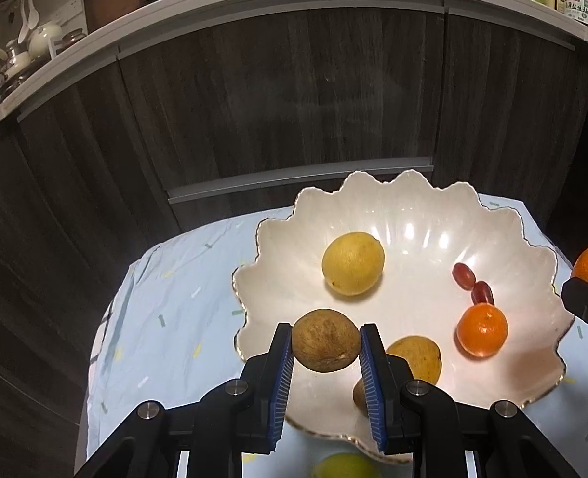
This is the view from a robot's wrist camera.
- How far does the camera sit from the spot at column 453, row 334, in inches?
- 8.9 inches.
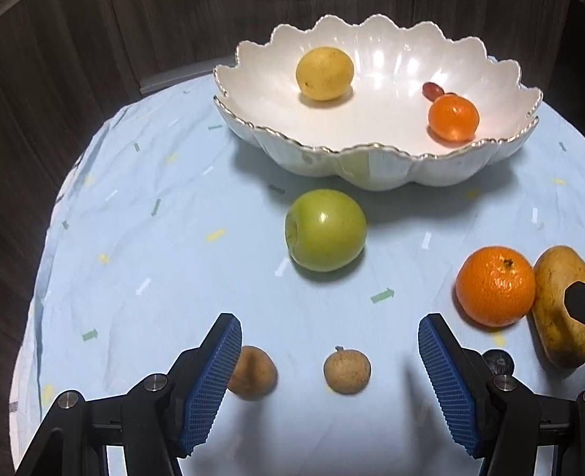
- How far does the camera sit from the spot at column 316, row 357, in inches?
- 6.5 inches.
